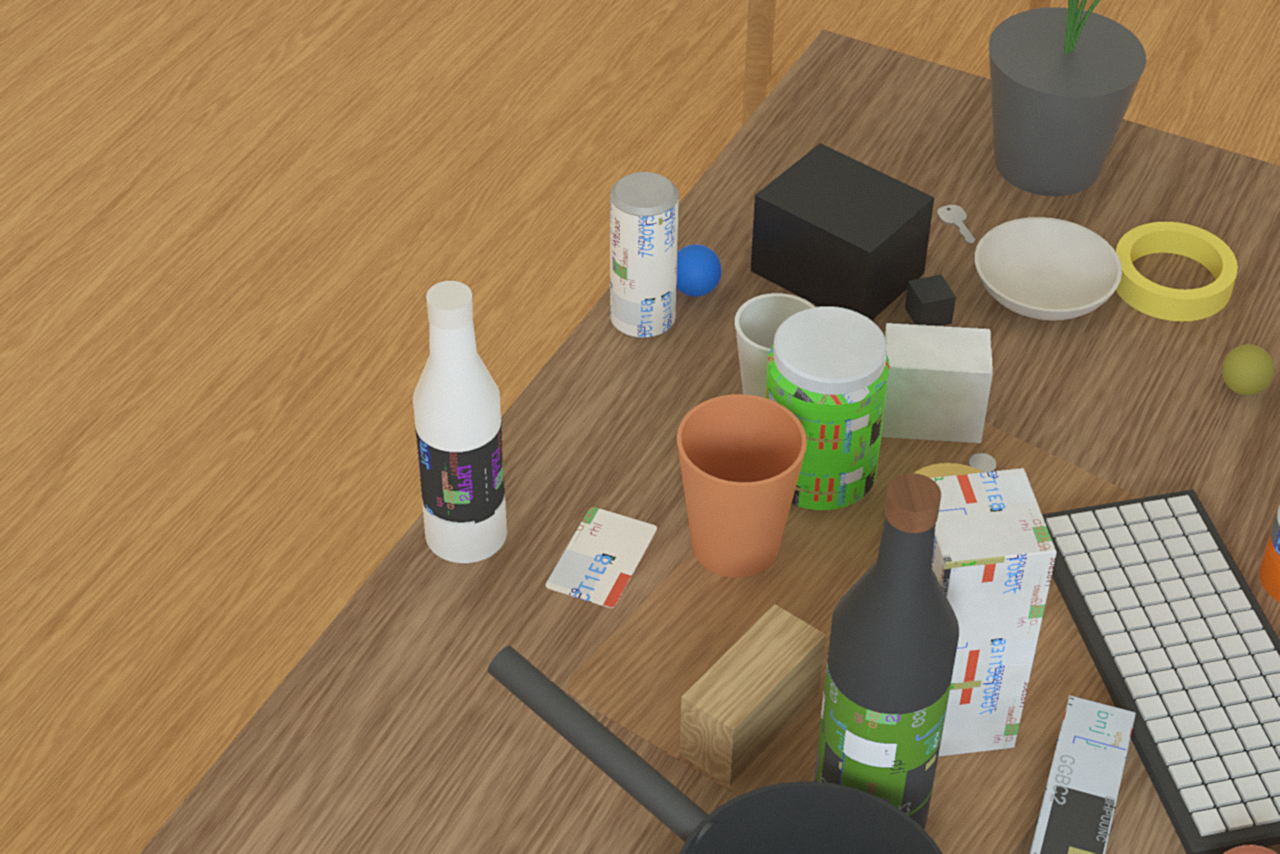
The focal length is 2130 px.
Along the camera's viewing axis, the box seen at <937, 382> is 1.60 m out.
Of the spot at <118, 2> and the block seen at <751, 694>, the one farther from the camera is the spot at <118, 2>.
Measured in 3D, the distance from the jar seen at <832, 400> to the box seen at <937, 382> is 0.13 m.
A straight line from the block seen at <751, 694> to the card seen at <601, 557> would be 0.21 m long.
As for the spot at <317, 189> and the card seen at <601, 557>, the farther away is the spot at <317, 189>.
Measured from the camera, the farther of the jar seen at <832, 400> and the spot at <1005, 226> is the spot at <1005, 226>.
From the viewpoint, the spot at <1042, 119> is farther than the spot at <737, 697> by approximately 0.41 m.
Looking through the camera, the spot at <1083, 744> is about 1.39 m away.
